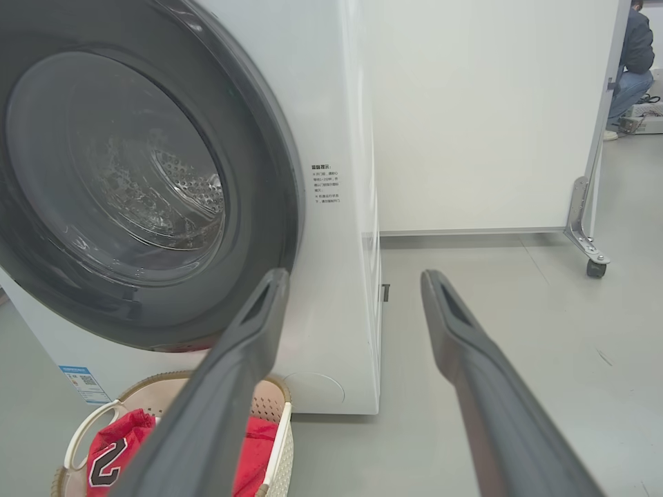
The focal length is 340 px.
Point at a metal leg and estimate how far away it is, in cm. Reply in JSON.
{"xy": [598, 263], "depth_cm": 83.4}
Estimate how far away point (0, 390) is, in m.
0.698
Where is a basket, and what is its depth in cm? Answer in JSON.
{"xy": [150, 395], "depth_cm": 51.7}
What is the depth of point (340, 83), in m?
0.309
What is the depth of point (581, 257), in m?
0.930
